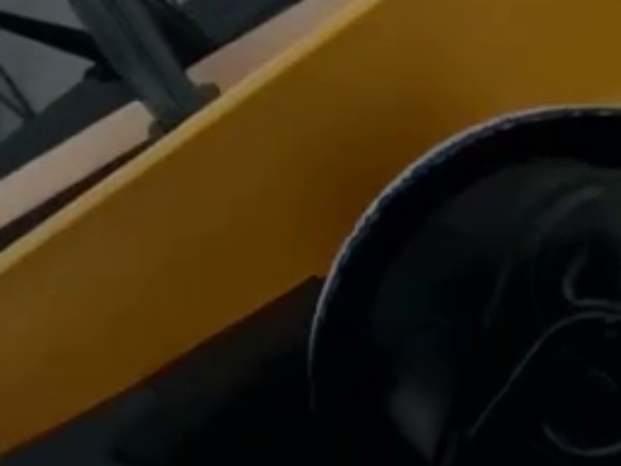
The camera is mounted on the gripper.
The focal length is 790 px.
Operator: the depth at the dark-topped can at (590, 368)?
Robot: About 80 mm.
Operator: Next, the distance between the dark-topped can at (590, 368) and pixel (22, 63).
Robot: About 1202 mm.
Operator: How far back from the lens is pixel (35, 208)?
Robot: About 252 mm.
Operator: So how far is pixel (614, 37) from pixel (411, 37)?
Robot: About 64 mm.
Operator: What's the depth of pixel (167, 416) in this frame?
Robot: About 71 mm.
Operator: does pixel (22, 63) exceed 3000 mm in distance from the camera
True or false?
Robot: False.
